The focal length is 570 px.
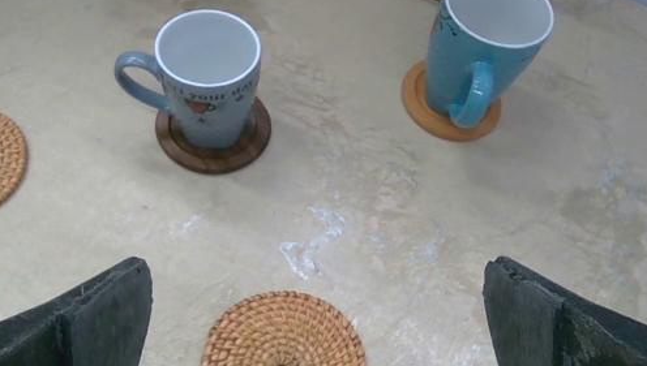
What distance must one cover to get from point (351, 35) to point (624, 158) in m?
0.267

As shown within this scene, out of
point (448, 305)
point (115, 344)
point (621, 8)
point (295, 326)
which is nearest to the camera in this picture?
point (115, 344)

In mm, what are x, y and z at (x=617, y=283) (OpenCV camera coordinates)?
(227, 78, 432)

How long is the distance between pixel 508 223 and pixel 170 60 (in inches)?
11.04

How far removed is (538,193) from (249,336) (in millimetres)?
263

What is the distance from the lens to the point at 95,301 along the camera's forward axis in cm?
11.1

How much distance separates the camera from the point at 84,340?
10.5 centimetres

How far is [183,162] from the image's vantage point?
42.8 cm

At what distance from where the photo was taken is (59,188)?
409 millimetres

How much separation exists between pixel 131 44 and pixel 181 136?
0.111 metres

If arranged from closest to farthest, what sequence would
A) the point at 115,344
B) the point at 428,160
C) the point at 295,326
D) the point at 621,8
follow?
the point at 115,344
the point at 295,326
the point at 428,160
the point at 621,8

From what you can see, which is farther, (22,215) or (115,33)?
(115,33)

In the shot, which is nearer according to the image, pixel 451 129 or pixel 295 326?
pixel 295 326

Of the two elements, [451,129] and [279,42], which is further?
[279,42]

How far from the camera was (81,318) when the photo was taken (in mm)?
105

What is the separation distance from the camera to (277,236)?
41.4cm

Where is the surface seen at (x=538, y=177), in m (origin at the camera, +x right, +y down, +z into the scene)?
(0.180, -0.004, 0.475)

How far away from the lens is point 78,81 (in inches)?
18.15

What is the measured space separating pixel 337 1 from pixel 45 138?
0.956ft

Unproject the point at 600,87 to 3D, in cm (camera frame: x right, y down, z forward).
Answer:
(26.4, -9.0, 54.2)

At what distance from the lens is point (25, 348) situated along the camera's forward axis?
0.282 feet

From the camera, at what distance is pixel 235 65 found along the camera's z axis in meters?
0.403

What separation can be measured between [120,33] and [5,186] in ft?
0.557
